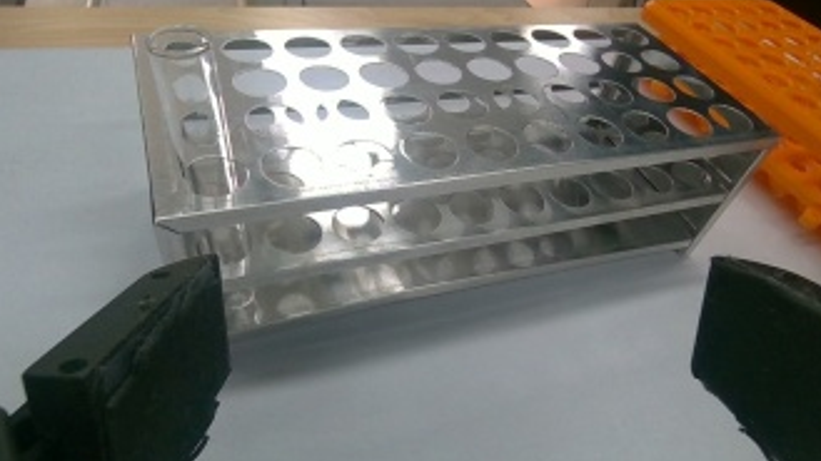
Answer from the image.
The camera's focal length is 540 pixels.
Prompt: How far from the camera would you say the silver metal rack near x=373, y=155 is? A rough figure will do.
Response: From the viewpoint of this photo, the silver metal rack near x=373, y=155 is 0.18 m away.

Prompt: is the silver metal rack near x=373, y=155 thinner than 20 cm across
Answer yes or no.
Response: yes

